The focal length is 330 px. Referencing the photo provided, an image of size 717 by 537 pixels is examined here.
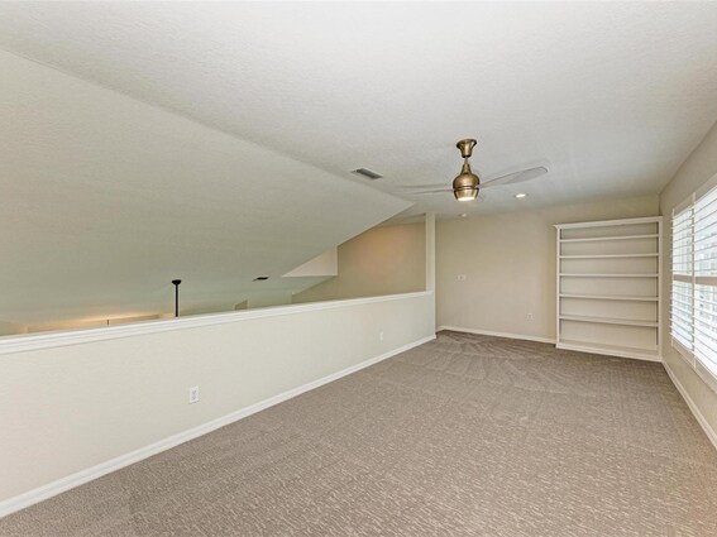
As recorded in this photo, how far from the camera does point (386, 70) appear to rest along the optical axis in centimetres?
177

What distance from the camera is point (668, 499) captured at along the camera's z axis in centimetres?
186

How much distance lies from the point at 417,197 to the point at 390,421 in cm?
303

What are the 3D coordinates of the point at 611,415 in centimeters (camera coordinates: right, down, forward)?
(230, 133, 293)

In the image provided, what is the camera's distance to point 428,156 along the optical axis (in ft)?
9.92

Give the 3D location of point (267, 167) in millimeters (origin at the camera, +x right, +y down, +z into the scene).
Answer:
(-848, -943, 3045)

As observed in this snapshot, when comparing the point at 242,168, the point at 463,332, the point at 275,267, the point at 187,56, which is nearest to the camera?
the point at 187,56

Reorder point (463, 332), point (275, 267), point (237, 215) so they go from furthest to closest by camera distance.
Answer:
1. point (463, 332)
2. point (275, 267)
3. point (237, 215)

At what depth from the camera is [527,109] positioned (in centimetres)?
219

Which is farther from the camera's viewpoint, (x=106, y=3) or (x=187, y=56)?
(x=187, y=56)

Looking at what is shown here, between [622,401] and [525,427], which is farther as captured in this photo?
[622,401]

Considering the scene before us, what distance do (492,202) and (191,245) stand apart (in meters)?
4.41

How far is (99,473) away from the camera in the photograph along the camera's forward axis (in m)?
2.18

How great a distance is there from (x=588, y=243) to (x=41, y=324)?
815cm

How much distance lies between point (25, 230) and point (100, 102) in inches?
57.3

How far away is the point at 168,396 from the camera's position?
2.54 metres

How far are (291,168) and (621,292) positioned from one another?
522 cm

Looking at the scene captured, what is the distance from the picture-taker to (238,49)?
1591 mm

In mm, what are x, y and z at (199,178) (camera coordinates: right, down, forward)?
(-1390, -784, 2861)

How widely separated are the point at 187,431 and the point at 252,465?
73cm

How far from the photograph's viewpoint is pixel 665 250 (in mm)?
4260

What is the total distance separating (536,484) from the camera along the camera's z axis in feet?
6.61
